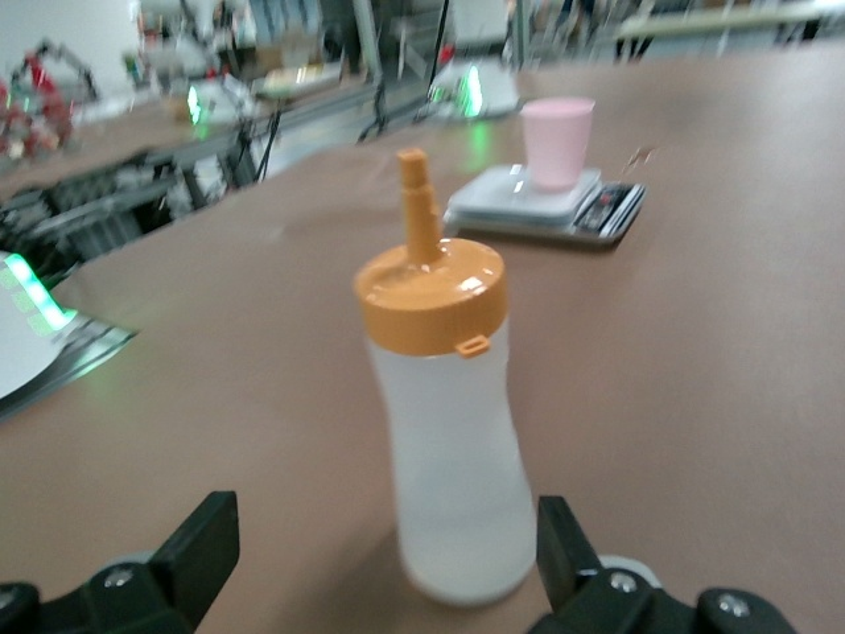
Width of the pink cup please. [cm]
approximately 6.4 centimeters
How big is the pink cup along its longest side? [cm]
approximately 10.6 centimeters
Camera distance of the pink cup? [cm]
approximately 51.9 centimeters
